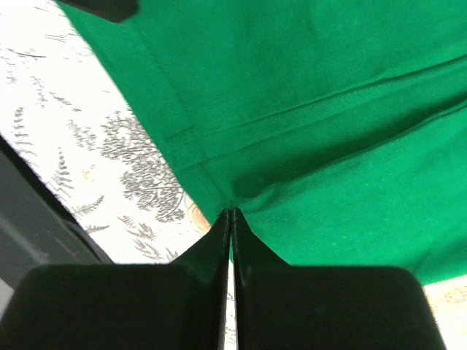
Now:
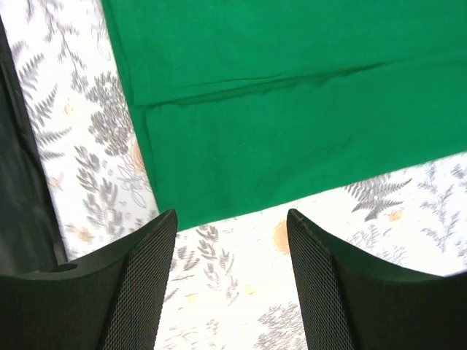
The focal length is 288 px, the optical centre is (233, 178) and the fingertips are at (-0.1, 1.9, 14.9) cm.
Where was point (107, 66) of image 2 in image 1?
[111, 104]
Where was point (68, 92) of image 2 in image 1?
[77, 154]
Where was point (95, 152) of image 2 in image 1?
[143, 220]
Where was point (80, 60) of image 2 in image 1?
[68, 102]
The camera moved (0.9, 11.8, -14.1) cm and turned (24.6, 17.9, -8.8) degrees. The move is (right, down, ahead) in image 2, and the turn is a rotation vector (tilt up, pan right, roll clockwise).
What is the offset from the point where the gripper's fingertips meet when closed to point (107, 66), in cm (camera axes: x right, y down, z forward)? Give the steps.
Same point in image 1: (111, 104)
Lens distortion: small
Without the rotation = (111, 104) rotated by (-24.6, -17.9, 8.8) degrees = (-3, 199)
Shift in y = 199 − 66 = 133 px
Pixels from centre = 199 − 178 = 21 px
Depth = (focal length × move down − pixels from centre × move ahead) / shift = (288 × 11.8 − 21 × (-14.1)) / 133 = (3398.4 − (-296.1)) / 133 = 3694.5 / 133 = 27.8 cm
Right of the camera ≈ -12.3 cm
Down from the camera ≈ -10.9 cm
From the fingertips = (right, down, depth) − fingertips = (-12.3, -10.9, 27.8) − (-0.1, 1.9, 14.9) = (-12.2, -12.8, 12.9) cm
Would the fingertips close on that exact spot? no
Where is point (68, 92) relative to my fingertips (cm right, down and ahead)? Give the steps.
Same point in image 1: (77, 154)
Lens distortion: small
Without the rotation = (77, 154) rotated by (-24.6, -17.9, 8.8) degrees = (-84, 252)
Shift in y = 252 − 92 = 160 px
Pixels from centre = 252 − 178 = 74 px
Depth = (focal length × move down − pixels from centre × move ahead) / shift = (288 × 11.8 − 74 × (-14.1)) / 160 = (3398.4 − (-1043.4)) / 160 = 4441.8 / 160 = 27.8 cm
Right of the camera ≈ -16.2 cm
Down from the camera ≈ -8.4 cm
From the fingertips = (right, down, depth) − fingertips = (-16.2, -8.4, 27.8) − (-0.1, 1.9, 14.9) = (-16.1, -10.3, 12.9) cm
Would the fingertips close on that exact spot? no
